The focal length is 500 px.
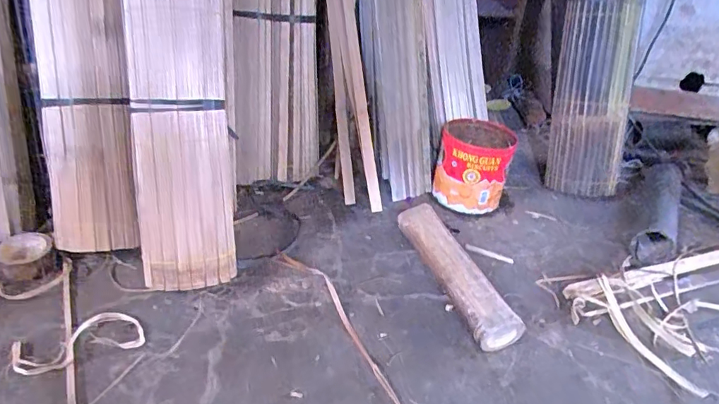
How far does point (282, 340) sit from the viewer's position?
0.724 m

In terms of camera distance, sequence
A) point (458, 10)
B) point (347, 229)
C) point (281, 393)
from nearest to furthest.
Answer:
point (281, 393) → point (347, 229) → point (458, 10)

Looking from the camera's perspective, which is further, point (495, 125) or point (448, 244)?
point (495, 125)

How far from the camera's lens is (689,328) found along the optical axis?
2.643ft

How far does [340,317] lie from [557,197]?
0.633 metres

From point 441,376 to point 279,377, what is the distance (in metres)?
0.226

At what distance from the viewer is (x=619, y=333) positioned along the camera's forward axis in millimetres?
790

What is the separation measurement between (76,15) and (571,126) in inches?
41.80

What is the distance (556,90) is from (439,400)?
2.587 ft

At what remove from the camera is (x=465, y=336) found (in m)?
0.752

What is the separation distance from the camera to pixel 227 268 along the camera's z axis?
0.721 metres

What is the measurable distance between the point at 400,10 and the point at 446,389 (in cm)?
80.6

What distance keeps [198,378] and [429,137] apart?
71.6cm

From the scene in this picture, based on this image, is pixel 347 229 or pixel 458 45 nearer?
pixel 347 229

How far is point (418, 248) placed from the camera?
2.973ft

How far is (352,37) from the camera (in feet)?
3.577

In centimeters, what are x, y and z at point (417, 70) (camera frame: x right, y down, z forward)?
(13.6, -30.6, 115.5)

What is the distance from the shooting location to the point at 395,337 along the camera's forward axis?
2.461 ft

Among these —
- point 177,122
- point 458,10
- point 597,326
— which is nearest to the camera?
point 177,122

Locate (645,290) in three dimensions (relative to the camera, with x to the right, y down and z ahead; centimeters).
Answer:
(49.1, 15.2, 85.2)

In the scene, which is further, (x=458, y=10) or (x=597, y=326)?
(x=458, y=10)

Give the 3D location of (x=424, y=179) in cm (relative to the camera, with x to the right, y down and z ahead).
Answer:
(14.4, -5.1, 109.7)

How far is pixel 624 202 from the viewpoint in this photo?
1146 millimetres
